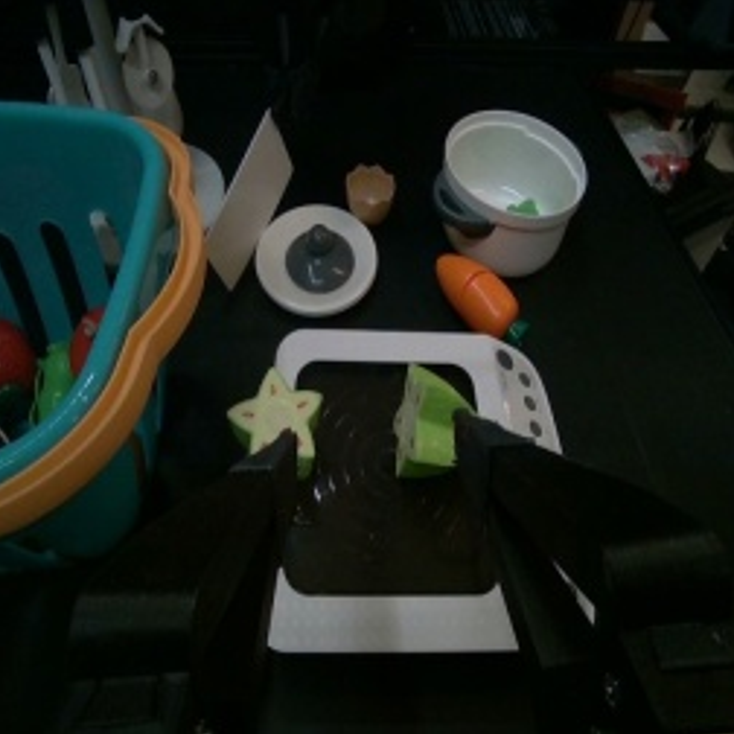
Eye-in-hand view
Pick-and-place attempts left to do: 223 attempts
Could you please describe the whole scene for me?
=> Two dark gripper fingers reach over a white-framed toy with a dark centre, with pale green star-shaped pieces near their tips. Around it on a black surface are a toy carrot, a white pot, a round lid with a grey centre and a brown jagged-edged cup shape. On the left is a teal basket with an orange rim, holding some red and green items.
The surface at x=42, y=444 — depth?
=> 0.189 metres
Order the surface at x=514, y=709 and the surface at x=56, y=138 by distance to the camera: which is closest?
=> the surface at x=514, y=709
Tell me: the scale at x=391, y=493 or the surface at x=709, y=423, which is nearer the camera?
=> the scale at x=391, y=493
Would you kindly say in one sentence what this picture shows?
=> It shows a pair of dark gripper fingers among toy kitchen items and toy food on a black surface, beside a teal basket.
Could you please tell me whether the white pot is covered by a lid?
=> No, the white pot is open.
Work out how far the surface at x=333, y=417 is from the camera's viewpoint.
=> 0.364 metres
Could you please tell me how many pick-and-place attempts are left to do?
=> 223 attempts
